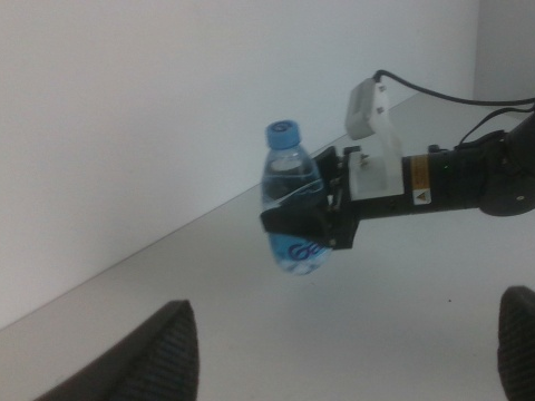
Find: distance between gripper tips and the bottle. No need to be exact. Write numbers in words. Thirty-four centimetres.
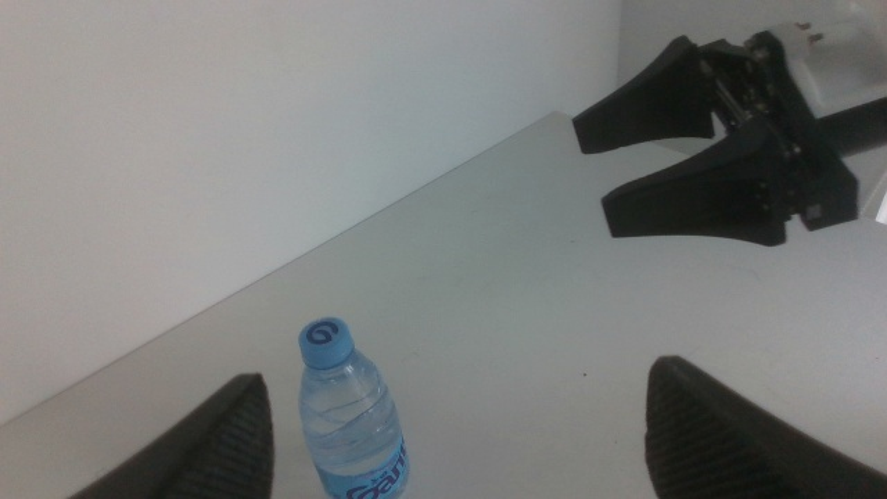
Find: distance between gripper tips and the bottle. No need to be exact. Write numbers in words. Twenty-eight centimetres.
